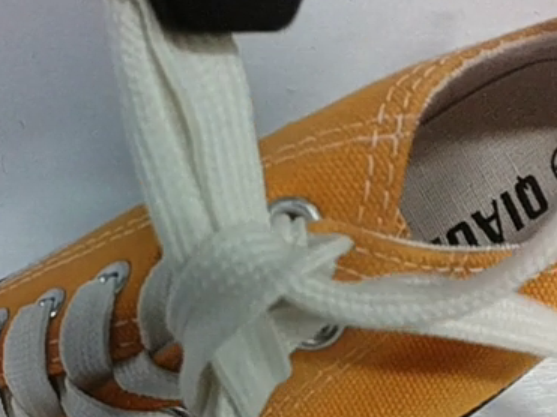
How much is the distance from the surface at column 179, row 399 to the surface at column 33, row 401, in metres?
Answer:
0.029
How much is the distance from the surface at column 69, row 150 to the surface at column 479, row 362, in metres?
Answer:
0.135
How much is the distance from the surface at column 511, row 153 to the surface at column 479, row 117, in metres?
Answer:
0.010
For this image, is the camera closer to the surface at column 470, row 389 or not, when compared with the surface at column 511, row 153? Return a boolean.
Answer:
True
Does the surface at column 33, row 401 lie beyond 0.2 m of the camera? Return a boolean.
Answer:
False
